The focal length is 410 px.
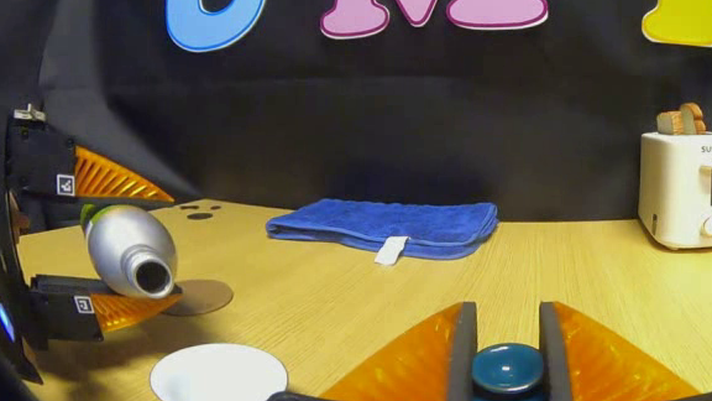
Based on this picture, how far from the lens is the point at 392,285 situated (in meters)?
0.465

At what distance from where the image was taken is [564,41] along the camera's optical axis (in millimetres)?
503

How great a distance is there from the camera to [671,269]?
35.3 centimetres

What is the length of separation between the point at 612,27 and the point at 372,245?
54.0 cm

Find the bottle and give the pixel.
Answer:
[131, 251]

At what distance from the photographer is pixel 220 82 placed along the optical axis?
30.83 inches

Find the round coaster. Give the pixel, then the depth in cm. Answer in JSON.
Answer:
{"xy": [200, 297], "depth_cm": 42.3}

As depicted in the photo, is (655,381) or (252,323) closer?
(655,381)

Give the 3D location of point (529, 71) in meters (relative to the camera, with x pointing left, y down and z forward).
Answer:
(-0.267, -0.231, 0.550)

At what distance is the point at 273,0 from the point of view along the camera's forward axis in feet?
2.161

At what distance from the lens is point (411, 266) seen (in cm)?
52.5

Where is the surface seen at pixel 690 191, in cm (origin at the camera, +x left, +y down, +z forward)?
(-39.4, 0.4, 35.5)

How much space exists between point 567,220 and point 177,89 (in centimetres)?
89.4

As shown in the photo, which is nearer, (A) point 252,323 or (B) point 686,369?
(B) point 686,369

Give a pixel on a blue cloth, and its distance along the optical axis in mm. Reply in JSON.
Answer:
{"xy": [387, 227], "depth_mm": 640}

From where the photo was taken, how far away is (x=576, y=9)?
46.8 centimetres

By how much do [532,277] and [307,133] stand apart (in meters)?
0.507

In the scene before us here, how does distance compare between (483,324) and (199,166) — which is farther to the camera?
(199,166)

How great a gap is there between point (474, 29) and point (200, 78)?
0.592 metres

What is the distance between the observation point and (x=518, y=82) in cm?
56.6
